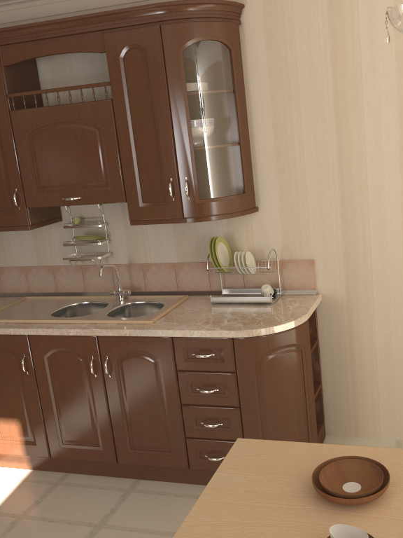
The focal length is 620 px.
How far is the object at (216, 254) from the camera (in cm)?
327.8
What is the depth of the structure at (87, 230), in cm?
354.9
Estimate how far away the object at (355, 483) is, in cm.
163.4
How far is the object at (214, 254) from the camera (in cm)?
328.3
